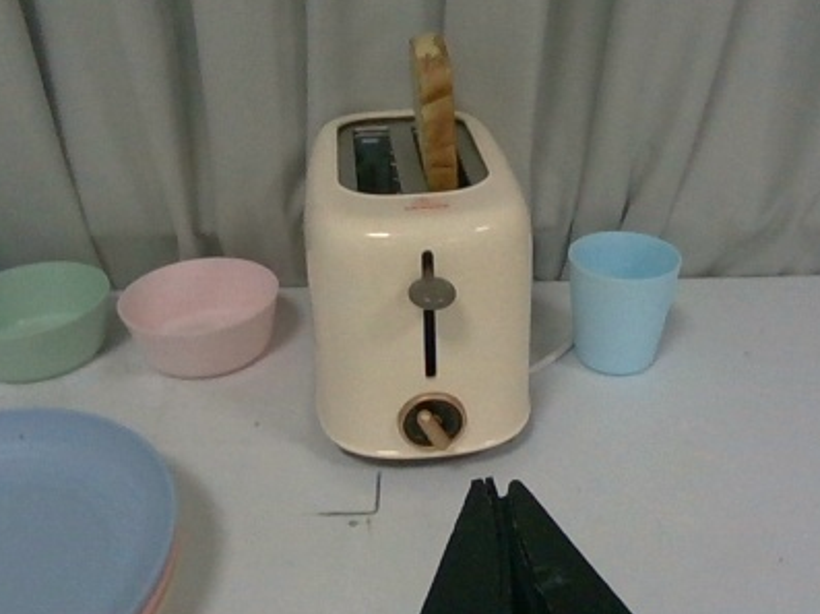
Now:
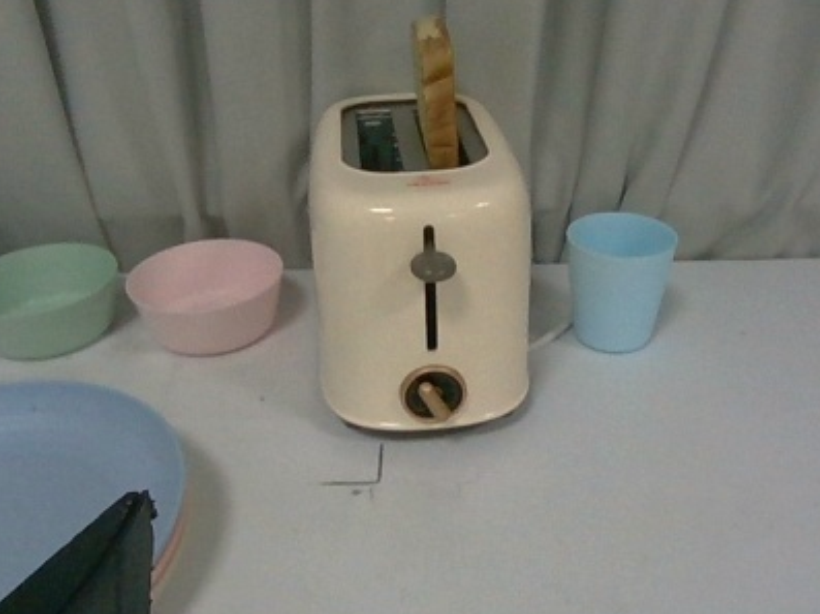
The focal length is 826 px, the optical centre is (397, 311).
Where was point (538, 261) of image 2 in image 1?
[538, 280]
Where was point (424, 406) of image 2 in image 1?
[423, 434]
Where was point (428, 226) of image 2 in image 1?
[427, 251]
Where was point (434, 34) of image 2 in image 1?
[433, 52]
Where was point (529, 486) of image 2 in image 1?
hidden
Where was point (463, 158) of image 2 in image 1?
[463, 178]
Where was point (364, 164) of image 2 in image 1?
[361, 185]
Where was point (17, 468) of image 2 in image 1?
[4, 498]
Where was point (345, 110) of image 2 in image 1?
[342, 128]
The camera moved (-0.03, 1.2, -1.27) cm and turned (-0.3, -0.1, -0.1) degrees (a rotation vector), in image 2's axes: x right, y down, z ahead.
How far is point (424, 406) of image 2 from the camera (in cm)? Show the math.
In image 1: (423, 434)
Lens distortion: small
Without the rotation = (423, 434) rotated by (0.3, 0.1, 0.1) degrees = (424, 430)
Disparity in y = 430 - 406 = 24 px
Pixels from centre = 430 - 311 = 119 px
Depth = (focal length × move down - pixels from centre × move ahead) / disparity = (826 × 1.2 - 119 × (-1.27)) / 24 = (991.2 - (-151.13)) / 24 = 1142.33 / 24 = 47.6 cm
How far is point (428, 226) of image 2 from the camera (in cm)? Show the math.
In image 1: (427, 251)
Lens distortion: small
Without the rotation = (427, 251) rotated by (0.3, 0.1, 0.1) degrees = (429, 247)
Disparity in y = 247 - 226 = 21 px
Pixels from centre = 247 - 311 = -64 px
Depth = (focal length × move down - pixels from centre × move ahead) / disparity = (826 × 1.2 - (-64) × (-1.27)) / 21 = (991.2 - 81.28) / 21 = 909.92 / 21 = 43.3 cm
